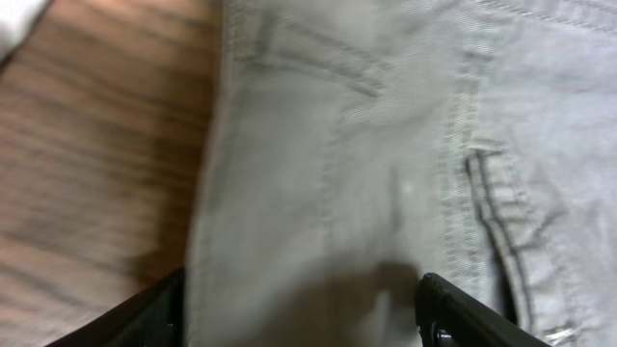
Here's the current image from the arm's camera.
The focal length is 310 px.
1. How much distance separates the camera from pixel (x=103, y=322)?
In this image, the depth of pixel (x=103, y=322) is roughly 6.0 cm.
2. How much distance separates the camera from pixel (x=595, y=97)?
In this image, the depth of pixel (x=595, y=97) is roughly 13.1 cm.
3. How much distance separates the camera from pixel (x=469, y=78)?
In this image, the depth of pixel (x=469, y=78) is roughly 11.7 cm.
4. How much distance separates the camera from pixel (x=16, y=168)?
In this image, the depth of pixel (x=16, y=168) is roughly 8.6 cm.
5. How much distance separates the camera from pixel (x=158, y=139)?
In this image, the depth of pixel (x=158, y=139) is roughly 9.7 cm.
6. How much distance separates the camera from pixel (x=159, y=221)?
In this image, the depth of pixel (x=159, y=221) is roughly 10.0 cm.
